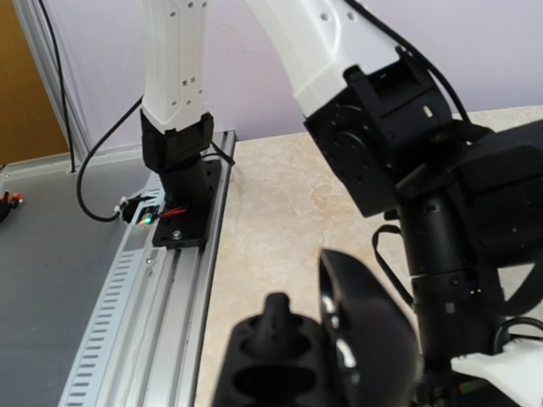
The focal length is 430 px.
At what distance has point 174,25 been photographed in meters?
0.38

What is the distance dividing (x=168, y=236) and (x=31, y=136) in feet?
3.70

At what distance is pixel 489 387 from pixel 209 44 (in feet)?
2.11

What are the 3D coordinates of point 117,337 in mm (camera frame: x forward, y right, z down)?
(415, -152, 136)

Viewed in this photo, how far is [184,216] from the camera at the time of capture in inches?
22.11

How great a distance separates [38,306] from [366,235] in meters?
0.40

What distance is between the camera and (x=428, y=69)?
0.27m

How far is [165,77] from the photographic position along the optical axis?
42.2cm

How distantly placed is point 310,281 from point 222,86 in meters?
0.43

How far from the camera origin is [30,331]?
0.44 metres

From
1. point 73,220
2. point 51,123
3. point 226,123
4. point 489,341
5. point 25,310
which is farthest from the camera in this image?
point 51,123

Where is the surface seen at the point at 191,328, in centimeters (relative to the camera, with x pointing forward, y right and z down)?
(41.5, -7.5, 12.3)

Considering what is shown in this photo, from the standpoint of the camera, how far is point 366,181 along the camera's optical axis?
257 mm

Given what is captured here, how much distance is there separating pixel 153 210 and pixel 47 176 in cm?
29.7

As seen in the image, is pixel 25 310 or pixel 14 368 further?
pixel 25 310

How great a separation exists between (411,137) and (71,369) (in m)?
0.37

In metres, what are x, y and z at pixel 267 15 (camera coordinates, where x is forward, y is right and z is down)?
(0.270, 0.000, -0.123)

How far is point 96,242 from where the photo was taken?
21.97 inches

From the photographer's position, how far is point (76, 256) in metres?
0.54

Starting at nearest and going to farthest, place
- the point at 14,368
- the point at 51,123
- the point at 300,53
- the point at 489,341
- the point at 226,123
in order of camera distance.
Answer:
the point at 489,341, the point at 300,53, the point at 14,368, the point at 226,123, the point at 51,123

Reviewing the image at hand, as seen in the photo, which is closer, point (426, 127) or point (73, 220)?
point (426, 127)

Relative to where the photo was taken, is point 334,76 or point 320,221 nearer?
point 334,76

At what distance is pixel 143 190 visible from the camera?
65.6 centimetres
